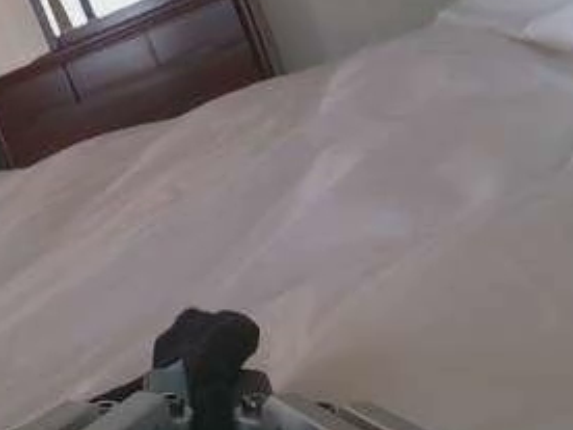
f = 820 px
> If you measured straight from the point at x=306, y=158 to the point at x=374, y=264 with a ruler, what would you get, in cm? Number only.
30.9
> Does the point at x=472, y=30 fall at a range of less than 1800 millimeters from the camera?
Yes
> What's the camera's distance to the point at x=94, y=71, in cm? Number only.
312.0
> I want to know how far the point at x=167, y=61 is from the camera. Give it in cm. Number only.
309.4
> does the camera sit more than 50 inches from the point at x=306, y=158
No
